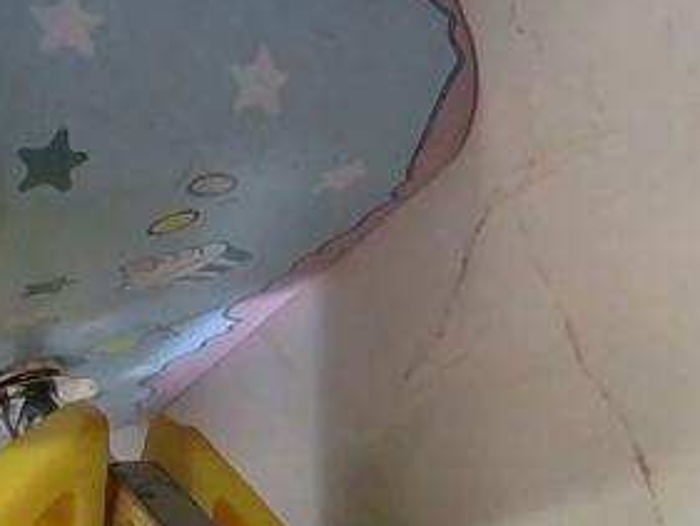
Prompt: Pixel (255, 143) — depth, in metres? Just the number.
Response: 0.108

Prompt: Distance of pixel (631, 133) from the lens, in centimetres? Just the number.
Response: 9.8

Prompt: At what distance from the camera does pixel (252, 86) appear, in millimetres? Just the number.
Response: 105

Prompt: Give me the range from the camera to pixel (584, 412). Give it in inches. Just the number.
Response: 4.3

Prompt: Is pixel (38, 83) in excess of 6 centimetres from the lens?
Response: yes

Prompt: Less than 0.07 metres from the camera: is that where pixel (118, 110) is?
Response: no

